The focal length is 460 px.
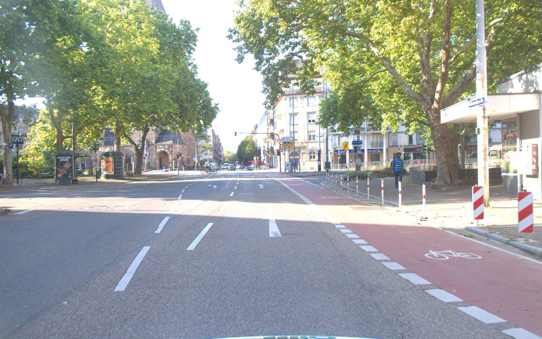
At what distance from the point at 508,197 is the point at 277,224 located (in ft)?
32.8

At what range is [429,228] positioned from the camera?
10.5 m

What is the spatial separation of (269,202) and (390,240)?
8.63m

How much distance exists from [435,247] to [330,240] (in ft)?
6.37

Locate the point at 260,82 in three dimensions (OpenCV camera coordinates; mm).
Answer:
(-887, -4898, 27980)

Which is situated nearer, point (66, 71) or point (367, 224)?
point (367, 224)

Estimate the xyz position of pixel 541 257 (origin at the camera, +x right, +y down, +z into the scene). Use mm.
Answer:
(4340, 1410, 7435)

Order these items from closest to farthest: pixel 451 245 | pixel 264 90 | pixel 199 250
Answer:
pixel 199 250
pixel 451 245
pixel 264 90

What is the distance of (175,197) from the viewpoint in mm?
18974

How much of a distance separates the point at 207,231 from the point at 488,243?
567 centimetres

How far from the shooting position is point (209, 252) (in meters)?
7.64

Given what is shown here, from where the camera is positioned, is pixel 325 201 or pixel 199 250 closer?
pixel 199 250

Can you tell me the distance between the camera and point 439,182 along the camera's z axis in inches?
850

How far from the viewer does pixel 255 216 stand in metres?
12.7

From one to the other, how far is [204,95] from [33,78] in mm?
36936

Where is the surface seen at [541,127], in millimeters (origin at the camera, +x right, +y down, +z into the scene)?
(9029, -1262, 15468)

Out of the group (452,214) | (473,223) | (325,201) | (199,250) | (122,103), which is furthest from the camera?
(122,103)

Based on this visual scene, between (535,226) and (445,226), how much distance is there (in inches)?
74.8

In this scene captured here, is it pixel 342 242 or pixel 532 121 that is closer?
pixel 342 242

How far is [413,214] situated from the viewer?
524 inches

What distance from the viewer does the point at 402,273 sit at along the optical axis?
626cm

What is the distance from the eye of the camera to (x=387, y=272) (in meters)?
6.32

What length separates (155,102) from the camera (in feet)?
143
